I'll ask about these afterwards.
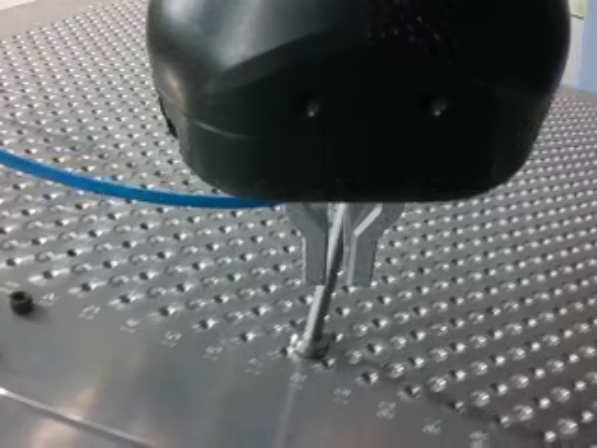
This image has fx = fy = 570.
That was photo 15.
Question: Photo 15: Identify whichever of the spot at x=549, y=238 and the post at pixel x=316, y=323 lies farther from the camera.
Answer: It's the spot at x=549, y=238.

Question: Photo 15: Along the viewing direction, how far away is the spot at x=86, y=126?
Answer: It's 415 millimetres away.

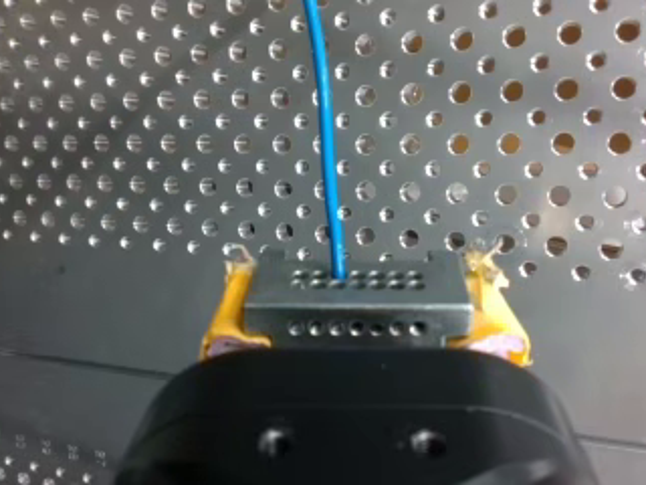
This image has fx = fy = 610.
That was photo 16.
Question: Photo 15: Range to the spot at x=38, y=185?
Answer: Around 342 millimetres.

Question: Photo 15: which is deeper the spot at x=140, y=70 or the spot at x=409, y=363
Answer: Looks like the spot at x=140, y=70.

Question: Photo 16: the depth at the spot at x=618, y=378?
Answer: Around 237 millimetres.

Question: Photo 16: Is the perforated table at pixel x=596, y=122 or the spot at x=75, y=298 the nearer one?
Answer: The perforated table at pixel x=596, y=122 sits closer.

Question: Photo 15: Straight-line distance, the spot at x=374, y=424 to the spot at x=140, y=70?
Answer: About 408 millimetres, straight-line.

